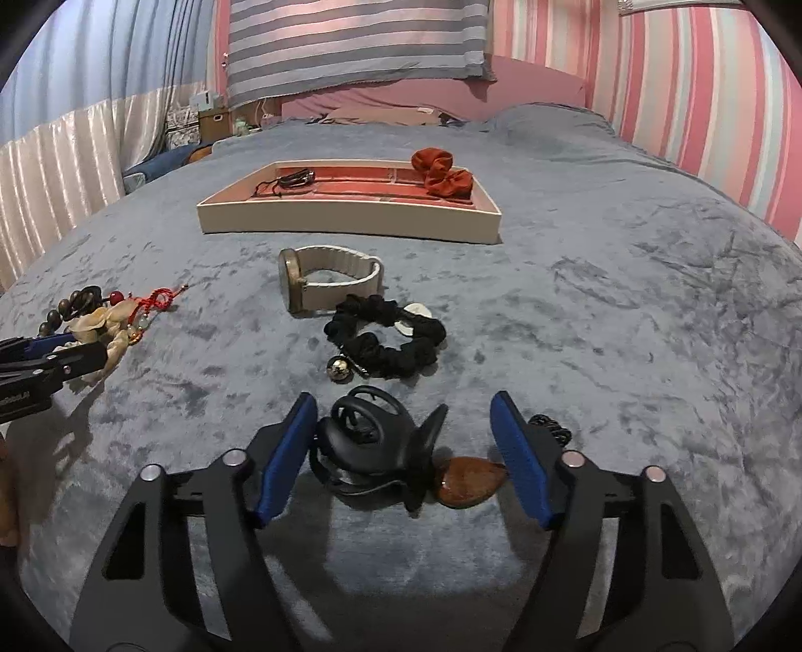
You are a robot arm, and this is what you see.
**Could you tell me the width of the black scrunchie? Tell me briefly.**
Looks like 6.9 cm.

**how far the amber pendant at pixel (463,481) from the watch at pixel (302,295)
Tell me briefly.**
Close to 14.5 cm.

